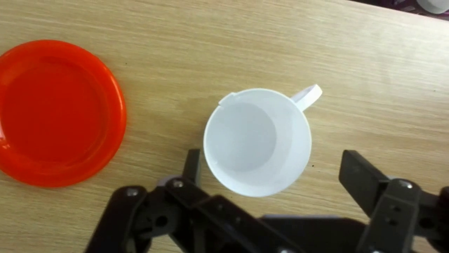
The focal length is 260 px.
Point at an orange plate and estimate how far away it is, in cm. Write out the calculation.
Pixel: (63, 111)
Edges: (62, 41), (62, 186)
Size in pixels = 186 − 41 = 145 px
Actual size ≈ 13.5 cm
Distance = focal length × actual size / size in pixels = 260 × 13.5 / 145 = 24.2 cm
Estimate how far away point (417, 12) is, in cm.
41.0
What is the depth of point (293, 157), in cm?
18.3
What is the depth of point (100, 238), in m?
0.083
